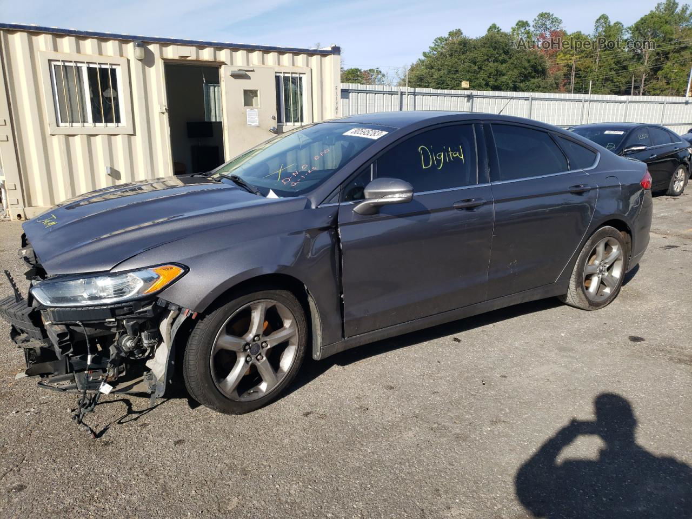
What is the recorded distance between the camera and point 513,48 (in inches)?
2112

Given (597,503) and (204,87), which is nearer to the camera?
(597,503)

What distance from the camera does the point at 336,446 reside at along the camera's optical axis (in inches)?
114

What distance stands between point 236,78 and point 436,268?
765 cm

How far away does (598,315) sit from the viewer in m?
4.82

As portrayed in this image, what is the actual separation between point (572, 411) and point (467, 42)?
181ft

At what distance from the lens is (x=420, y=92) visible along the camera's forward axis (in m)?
15.4

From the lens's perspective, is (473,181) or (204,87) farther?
(204,87)

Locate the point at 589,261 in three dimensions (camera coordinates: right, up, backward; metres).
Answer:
(2.10, -0.02, -4.77)

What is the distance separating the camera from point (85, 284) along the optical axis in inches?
106

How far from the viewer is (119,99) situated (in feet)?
30.7

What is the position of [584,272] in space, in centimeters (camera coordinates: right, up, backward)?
(204, -11, -472)

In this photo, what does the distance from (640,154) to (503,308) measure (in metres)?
7.92

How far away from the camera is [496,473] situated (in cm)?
270

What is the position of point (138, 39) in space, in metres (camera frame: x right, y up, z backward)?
(-3.44, 3.65, -9.15)

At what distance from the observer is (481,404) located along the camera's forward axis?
335cm

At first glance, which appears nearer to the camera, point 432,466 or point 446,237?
point 432,466

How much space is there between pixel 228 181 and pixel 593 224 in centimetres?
298

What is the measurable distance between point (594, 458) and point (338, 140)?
8.21 ft

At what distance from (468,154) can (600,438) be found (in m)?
2.04

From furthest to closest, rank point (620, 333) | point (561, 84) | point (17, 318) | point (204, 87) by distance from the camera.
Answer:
point (561, 84) > point (204, 87) > point (620, 333) > point (17, 318)

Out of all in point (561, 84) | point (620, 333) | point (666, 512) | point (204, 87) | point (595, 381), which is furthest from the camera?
point (561, 84)

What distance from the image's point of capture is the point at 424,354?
13.2 feet
